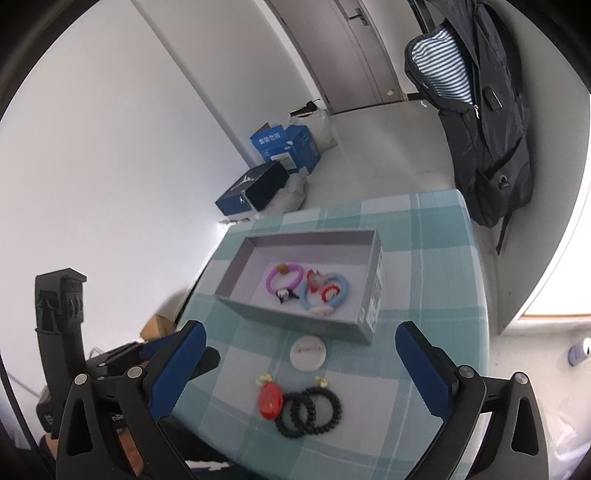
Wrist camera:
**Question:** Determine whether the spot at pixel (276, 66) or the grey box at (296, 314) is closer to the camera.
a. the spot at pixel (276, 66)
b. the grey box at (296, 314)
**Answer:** b

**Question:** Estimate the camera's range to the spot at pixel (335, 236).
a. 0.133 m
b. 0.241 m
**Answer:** b

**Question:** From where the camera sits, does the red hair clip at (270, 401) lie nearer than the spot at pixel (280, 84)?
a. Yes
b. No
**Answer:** a

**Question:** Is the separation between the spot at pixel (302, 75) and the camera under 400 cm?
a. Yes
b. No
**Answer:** a

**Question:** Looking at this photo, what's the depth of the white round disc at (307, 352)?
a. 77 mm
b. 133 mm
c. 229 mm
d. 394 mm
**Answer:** c

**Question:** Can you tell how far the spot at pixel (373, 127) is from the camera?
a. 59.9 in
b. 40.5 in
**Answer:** a

